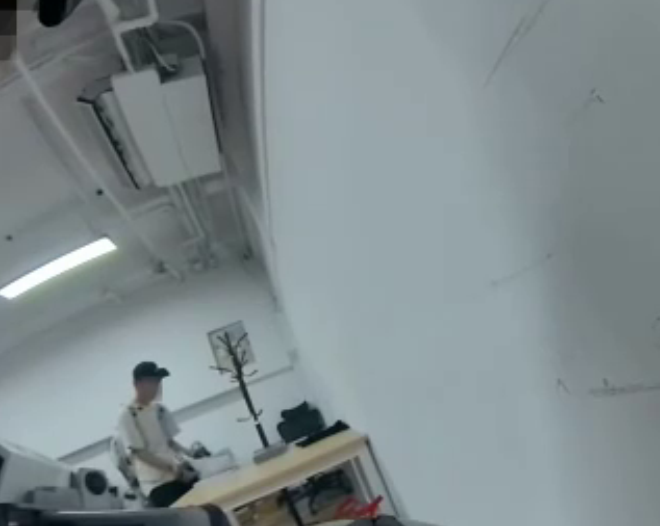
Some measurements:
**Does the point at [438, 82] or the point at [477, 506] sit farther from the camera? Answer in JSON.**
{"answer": "point at [477, 506]"}

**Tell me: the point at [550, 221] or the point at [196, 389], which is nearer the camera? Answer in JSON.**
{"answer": "point at [550, 221]"}

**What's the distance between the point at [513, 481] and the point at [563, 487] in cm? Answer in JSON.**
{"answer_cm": 10.0}

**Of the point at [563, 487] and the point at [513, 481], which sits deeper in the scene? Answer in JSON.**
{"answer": "point at [513, 481]"}

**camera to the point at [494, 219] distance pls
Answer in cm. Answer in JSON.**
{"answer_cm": 31.0}

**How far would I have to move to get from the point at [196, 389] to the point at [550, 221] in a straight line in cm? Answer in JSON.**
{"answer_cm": 376.9}

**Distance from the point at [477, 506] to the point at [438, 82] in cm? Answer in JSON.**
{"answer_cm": 65.6}

